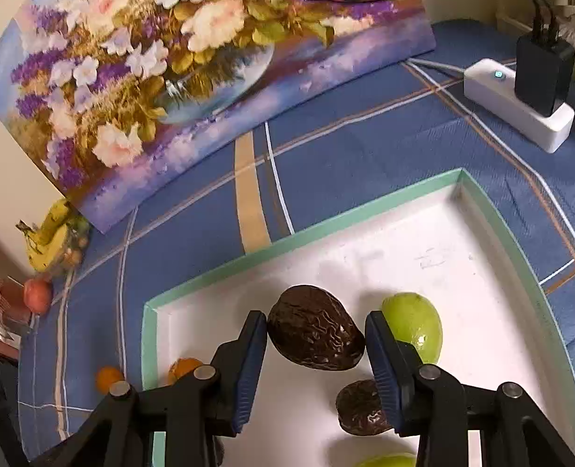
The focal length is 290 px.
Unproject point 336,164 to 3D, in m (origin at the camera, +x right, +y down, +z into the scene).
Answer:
(0.044, -0.063, 0.252)

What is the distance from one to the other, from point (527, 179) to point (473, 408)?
0.616 ft

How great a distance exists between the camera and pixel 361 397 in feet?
0.43

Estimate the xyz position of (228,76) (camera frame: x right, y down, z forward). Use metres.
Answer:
(-0.072, -0.185, 0.299)

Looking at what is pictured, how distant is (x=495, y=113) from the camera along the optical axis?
0.667 ft

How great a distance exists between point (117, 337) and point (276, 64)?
372 millimetres

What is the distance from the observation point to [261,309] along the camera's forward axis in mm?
217

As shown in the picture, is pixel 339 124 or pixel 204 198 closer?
pixel 339 124

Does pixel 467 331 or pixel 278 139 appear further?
pixel 278 139

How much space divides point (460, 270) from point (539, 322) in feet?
0.21

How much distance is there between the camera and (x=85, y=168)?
0.35m

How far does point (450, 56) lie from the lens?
0.27m

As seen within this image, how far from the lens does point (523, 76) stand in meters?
0.14

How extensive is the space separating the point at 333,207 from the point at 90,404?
1.274 feet

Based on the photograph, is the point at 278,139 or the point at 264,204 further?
the point at 278,139

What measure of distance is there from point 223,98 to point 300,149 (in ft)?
0.41

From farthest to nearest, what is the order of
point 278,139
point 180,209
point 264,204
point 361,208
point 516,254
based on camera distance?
point 180,209 → point 278,139 → point 264,204 → point 361,208 → point 516,254

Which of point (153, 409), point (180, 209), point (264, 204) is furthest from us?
point (180, 209)

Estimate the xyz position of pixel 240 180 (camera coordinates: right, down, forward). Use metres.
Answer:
(-0.050, -0.057, 0.300)

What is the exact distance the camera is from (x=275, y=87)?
31.5 cm

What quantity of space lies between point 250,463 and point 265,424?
0.04 meters

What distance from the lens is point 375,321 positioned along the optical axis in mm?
97

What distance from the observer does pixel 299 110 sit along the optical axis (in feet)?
1.07
